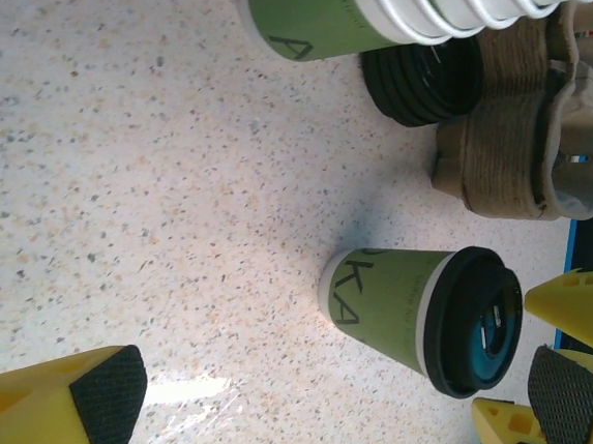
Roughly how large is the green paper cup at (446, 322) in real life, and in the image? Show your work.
Physical span ≈ 11.9 cm
Endpoints: (336, 325), (521, 321)
Span in pixels = √((521 − 336)² + (325 − 321)²) = 185 px
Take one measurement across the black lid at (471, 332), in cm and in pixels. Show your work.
Physical span ≈ 8.5 cm
Endpoints: (458, 397), (488, 249)
Span in pixels = √((488 − 458)² + (397 − 249)²) = 151 px
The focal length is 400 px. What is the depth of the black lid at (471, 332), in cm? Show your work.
Distance = focal length × physical span ÷ span in pixels = 400 × 8.5 ÷ 151 = 22.5 cm
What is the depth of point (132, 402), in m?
0.089
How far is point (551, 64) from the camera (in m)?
0.310
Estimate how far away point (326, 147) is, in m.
0.293
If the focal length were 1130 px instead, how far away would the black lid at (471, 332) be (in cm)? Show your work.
Distance = focal length × physical span ÷ span in pixels = 1130 × 8.5 ÷ 151 = 63.6 cm
